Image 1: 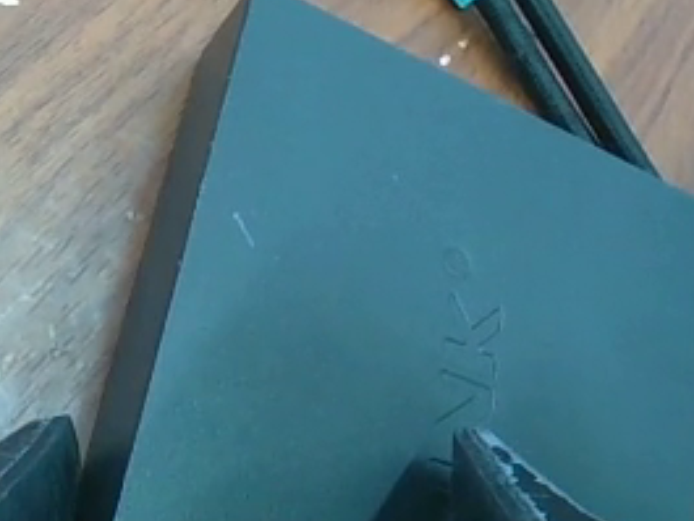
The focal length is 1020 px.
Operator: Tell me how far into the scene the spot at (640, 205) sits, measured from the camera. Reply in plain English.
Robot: 7.6 inches.
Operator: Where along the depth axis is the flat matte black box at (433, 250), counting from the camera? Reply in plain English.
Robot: It's 6.5 inches away.
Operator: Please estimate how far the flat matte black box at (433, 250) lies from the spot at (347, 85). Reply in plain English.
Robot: roughly 1.2 inches
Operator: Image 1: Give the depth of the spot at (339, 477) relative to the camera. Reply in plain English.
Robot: Roughly 5.6 inches.
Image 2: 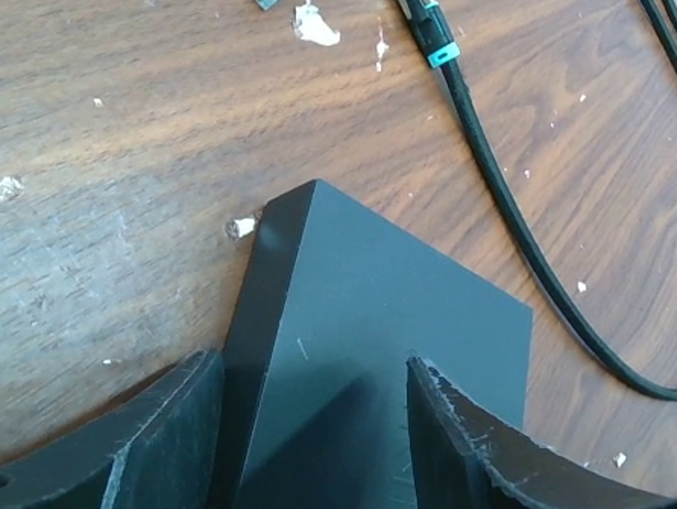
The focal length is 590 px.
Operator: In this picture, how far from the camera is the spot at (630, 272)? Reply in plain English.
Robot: Looks like 12.5 inches.
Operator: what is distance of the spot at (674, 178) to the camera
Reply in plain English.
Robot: Looks like 15.0 inches.
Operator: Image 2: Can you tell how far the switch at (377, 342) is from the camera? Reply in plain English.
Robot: 6.0 inches or so.
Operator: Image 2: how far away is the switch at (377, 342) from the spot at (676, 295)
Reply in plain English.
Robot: Somewhere around 10.8 inches.
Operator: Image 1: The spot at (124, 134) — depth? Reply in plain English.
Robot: The spot at (124, 134) sits about 6.9 inches away.
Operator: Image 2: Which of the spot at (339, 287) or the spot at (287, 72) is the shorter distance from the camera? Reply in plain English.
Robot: The nearer one is the spot at (339, 287).
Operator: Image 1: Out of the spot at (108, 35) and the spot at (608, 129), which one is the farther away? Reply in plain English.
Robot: The spot at (608, 129) lies farther out.
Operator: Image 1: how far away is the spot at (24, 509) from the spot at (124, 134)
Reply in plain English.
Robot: Estimated: 3.0 inches.
